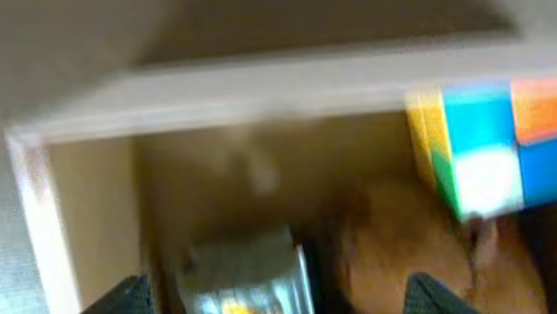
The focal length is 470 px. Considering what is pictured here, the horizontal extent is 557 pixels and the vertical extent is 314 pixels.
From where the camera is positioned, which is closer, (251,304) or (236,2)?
(251,304)

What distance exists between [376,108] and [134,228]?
123mm

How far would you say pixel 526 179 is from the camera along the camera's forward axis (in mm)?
173

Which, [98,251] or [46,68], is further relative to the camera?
[46,68]

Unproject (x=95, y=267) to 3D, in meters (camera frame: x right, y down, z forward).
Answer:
(-0.060, 0.036, 0.155)

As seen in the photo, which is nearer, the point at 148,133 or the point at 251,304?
the point at 251,304

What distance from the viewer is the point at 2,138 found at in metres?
0.220

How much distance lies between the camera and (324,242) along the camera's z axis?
0.236m

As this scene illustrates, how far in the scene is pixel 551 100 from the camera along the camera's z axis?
16.6cm

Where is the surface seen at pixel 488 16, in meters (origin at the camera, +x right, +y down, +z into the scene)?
(0.096, -0.064, 0.208)

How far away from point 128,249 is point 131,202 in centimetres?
2.2

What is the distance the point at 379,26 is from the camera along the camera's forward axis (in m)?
0.209

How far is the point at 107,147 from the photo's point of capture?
0.609 feet

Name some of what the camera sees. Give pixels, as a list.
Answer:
- container [251, 90]

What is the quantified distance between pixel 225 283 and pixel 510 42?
0.164 m

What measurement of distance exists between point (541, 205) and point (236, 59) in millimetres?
150

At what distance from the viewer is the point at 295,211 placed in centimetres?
23.1

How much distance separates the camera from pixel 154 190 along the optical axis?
0.227 meters
